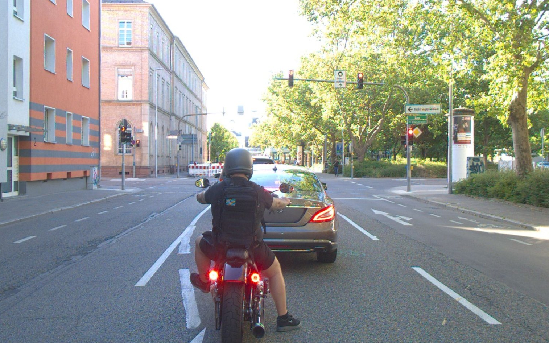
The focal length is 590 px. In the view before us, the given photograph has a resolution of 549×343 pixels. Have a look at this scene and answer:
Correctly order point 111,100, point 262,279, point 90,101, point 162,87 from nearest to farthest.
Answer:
point 262,279
point 90,101
point 111,100
point 162,87

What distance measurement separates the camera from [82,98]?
28086 mm

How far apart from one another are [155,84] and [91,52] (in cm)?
2175

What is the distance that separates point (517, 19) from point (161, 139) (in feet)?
135

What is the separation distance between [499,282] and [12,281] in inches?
249

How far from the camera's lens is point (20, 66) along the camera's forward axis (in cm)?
2109

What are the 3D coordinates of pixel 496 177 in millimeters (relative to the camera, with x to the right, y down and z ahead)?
(8830, 214, 23341)

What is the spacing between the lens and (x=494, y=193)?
22275mm

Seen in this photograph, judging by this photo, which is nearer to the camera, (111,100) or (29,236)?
(29,236)

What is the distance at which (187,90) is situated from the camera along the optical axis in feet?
235

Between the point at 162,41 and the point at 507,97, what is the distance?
3897cm

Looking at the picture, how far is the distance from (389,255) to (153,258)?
3.79m

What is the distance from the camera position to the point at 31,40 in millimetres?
21677

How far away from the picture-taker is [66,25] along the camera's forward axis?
25578 millimetres

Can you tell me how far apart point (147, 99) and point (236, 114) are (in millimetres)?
8145

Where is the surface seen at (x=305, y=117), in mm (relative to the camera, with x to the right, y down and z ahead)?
(3767, -6227, 70674)

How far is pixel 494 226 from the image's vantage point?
14.7 meters

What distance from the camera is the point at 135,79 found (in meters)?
47.9

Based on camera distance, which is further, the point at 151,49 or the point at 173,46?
the point at 173,46

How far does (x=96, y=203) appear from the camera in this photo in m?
21.5

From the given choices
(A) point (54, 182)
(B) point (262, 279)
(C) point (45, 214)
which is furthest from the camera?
(A) point (54, 182)

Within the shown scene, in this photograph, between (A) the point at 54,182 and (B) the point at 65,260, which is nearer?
(B) the point at 65,260

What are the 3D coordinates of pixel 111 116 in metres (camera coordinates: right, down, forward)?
(-13.36, -4.33, 47.85)
